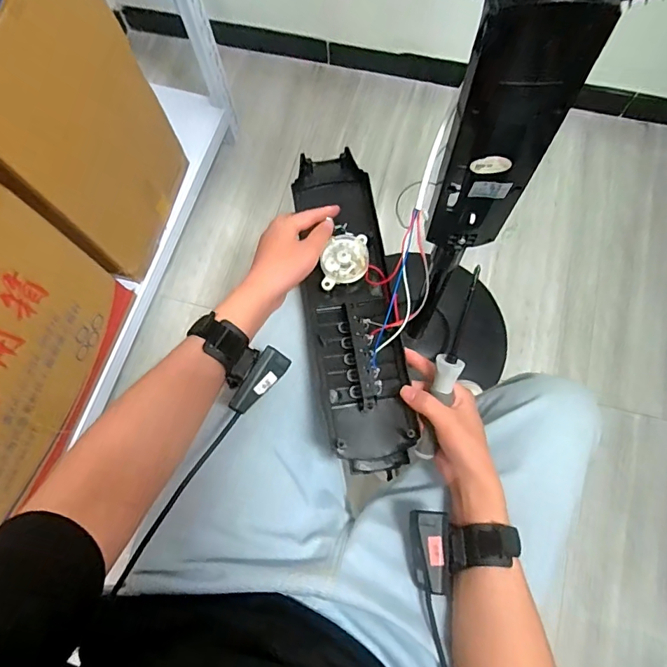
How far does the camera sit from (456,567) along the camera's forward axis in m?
0.429

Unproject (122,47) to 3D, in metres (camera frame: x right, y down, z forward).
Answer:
(-0.352, -0.476, 0.783)

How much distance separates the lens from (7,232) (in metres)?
0.645

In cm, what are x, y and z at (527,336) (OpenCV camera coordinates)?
(46.4, 0.8, 112.4)

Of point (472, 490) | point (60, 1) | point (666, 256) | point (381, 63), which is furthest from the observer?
point (381, 63)

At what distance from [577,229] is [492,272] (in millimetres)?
268

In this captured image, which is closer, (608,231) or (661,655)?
(661,655)

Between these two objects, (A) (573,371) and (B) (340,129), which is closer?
(A) (573,371)

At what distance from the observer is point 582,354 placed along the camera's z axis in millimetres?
1056

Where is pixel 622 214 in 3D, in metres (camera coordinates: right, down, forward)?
(0.762, -0.313, 1.239)

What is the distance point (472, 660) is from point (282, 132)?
1275mm

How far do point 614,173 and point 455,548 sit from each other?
4.049ft

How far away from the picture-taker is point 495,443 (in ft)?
1.676

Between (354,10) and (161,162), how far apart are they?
0.728 meters

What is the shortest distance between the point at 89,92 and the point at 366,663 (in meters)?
0.867

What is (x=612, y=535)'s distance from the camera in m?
0.994

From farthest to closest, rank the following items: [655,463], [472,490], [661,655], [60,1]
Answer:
[655,463] > [661,655] > [60,1] > [472,490]

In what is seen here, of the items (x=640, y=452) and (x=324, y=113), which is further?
(x=324, y=113)

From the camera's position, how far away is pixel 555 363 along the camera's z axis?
107.4 centimetres

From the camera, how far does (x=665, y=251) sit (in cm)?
119.4

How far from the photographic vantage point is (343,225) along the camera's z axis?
548 millimetres

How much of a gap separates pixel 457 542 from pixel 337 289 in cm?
28.0

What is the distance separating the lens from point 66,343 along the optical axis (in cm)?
81.7
